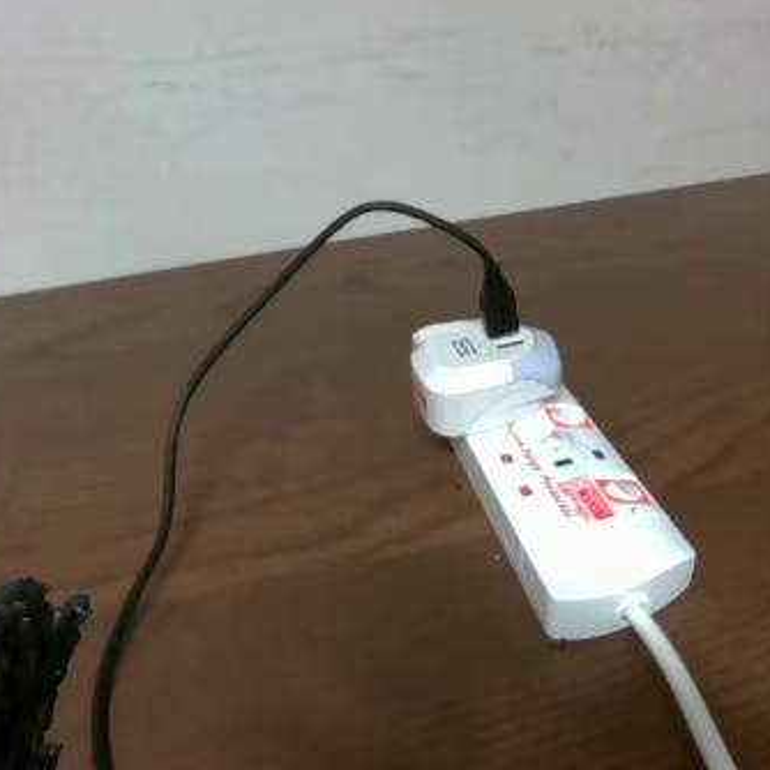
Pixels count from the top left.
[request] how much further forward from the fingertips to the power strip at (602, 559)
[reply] 15.6 cm
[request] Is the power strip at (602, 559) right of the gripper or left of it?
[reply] right
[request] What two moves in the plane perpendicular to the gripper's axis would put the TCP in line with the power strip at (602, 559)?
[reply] right 7.5 cm, then down 12.0 cm
